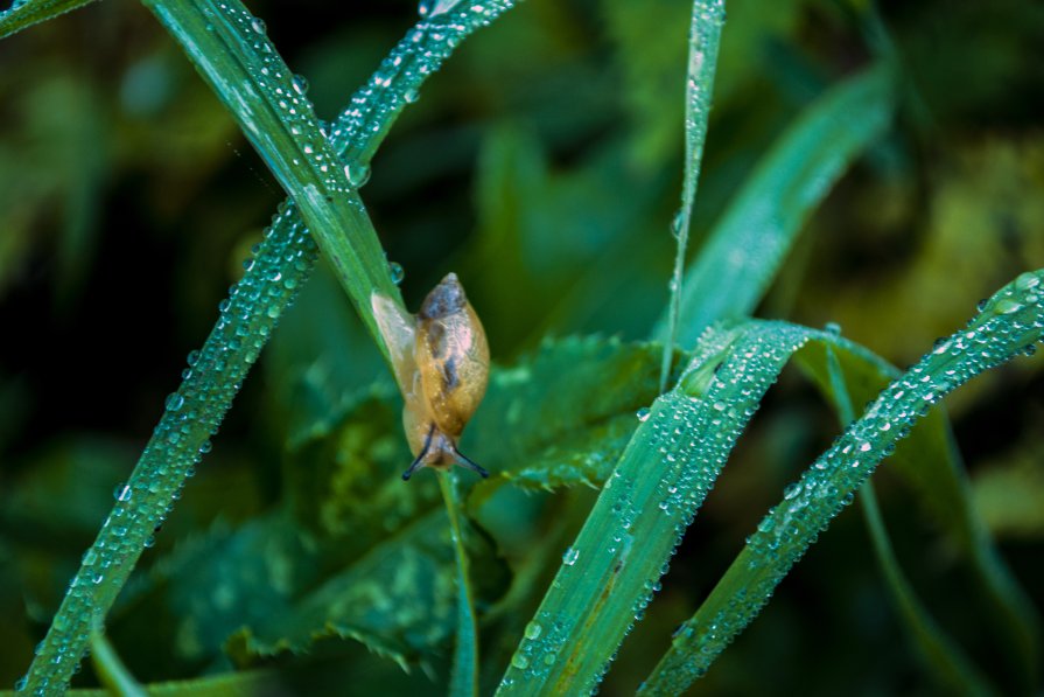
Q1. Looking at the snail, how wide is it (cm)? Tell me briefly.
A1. Probably around 0.7 centimeters.

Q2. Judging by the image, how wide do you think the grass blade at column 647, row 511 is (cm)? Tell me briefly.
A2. I'd put it at 0.6 centimeters.

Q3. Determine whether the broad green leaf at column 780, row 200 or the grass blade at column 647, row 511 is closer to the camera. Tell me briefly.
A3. The grass blade, it seems.

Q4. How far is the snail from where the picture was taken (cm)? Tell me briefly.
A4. Somewhere near 10.2 centimeters.

